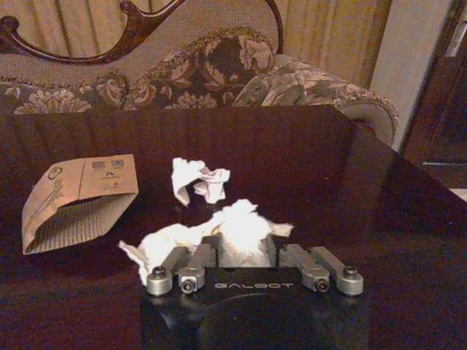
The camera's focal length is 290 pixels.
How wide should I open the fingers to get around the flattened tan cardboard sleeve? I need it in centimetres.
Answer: I'd say 7.1 cm.
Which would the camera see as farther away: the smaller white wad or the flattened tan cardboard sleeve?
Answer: The smaller white wad is further.
